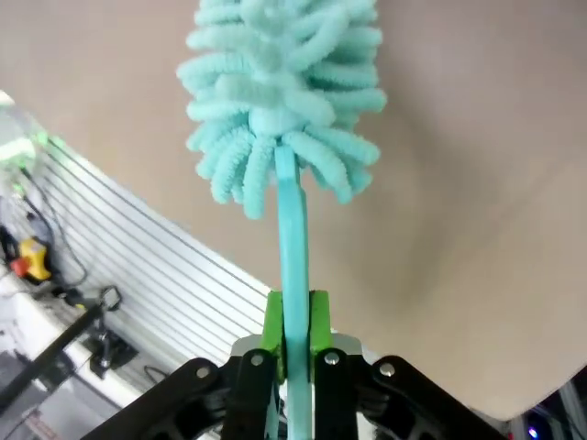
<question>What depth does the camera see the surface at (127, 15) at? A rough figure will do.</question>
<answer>It's 24 cm away.</answer>
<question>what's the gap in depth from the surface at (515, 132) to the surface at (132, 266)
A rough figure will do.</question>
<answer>That's about 37 cm.</answer>
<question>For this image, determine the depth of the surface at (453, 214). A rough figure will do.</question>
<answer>The surface at (453, 214) sits about 24 cm away.</answer>
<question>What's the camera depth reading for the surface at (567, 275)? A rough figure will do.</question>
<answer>Estimated at 23 cm.</answer>
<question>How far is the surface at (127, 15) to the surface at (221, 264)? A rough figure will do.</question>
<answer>38 cm or so.</answer>
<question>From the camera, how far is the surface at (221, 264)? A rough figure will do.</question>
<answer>Estimated at 51 cm.</answer>
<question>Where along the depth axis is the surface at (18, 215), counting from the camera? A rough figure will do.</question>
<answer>Depth: 62 cm.</answer>
